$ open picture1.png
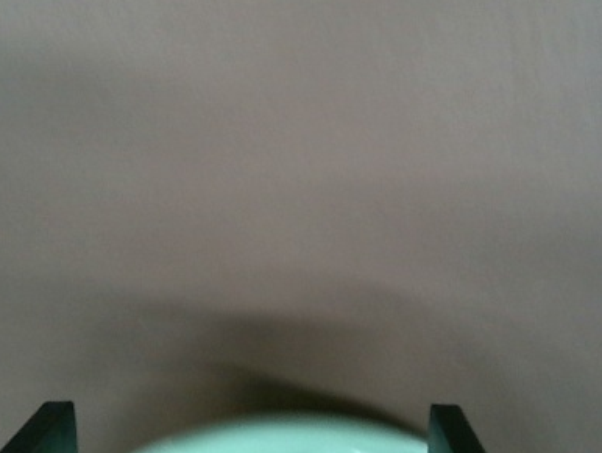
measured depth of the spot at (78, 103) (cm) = 18.6
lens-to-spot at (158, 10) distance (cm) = 17.9
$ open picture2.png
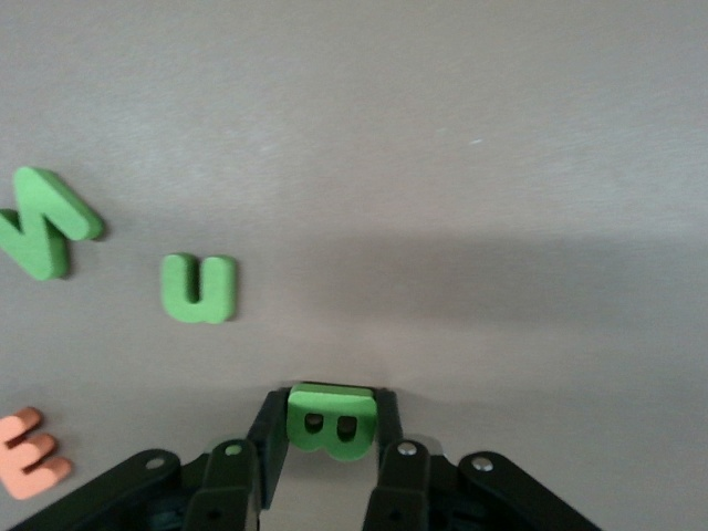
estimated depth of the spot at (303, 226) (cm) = 15.3
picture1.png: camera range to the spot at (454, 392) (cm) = 20.5
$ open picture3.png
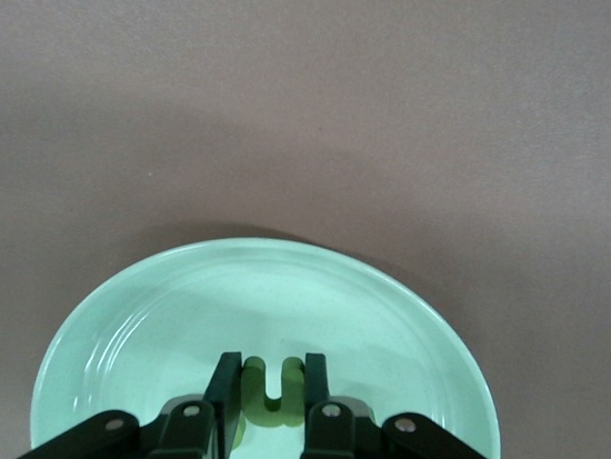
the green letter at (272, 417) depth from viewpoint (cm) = 14.7
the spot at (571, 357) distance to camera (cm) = 18.9
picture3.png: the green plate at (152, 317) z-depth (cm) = 18.7
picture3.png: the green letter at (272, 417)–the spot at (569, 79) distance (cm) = 16.5
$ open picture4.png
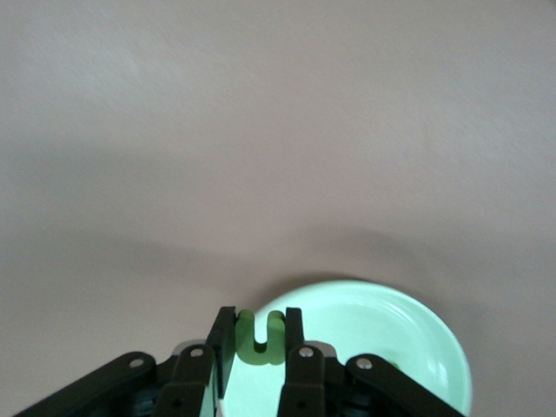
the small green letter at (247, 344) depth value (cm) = 14.8
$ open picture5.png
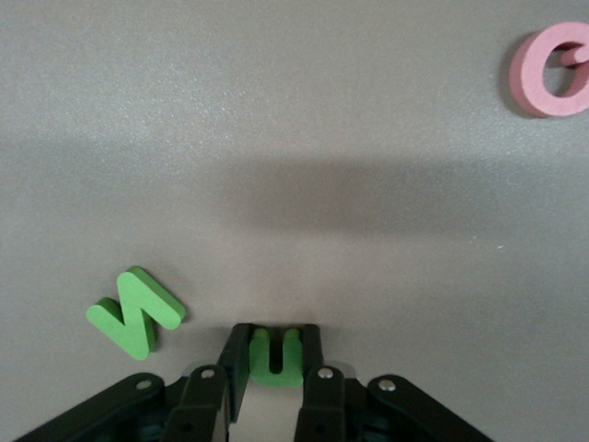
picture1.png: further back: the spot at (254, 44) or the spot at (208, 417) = spot at (208, 417)
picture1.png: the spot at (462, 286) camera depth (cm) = 19.7
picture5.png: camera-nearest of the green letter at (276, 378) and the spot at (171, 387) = spot at (171, 387)
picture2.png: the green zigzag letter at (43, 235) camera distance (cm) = 14.9
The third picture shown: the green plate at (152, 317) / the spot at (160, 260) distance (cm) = 4.2
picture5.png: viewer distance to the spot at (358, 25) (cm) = 13.3
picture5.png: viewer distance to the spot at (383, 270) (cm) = 15.2
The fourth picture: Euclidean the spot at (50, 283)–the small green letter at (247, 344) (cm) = 22.9
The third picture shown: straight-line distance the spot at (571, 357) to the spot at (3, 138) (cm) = 26.3
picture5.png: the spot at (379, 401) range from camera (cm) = 10.4
